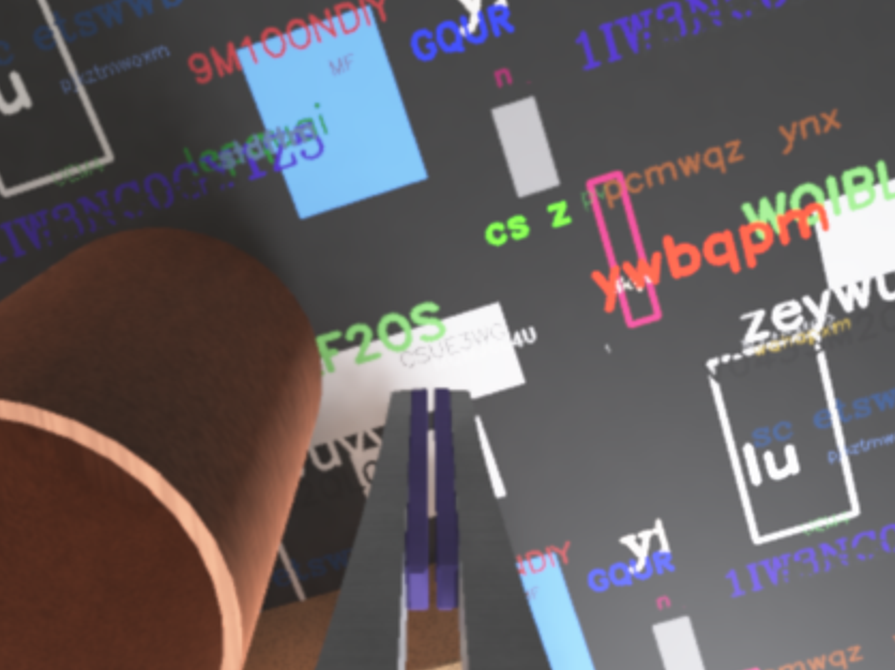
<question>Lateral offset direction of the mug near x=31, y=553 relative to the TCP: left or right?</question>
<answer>Left, as far as I can tell.</answer>
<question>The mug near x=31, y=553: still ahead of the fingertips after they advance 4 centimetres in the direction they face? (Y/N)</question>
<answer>Y.</answer>
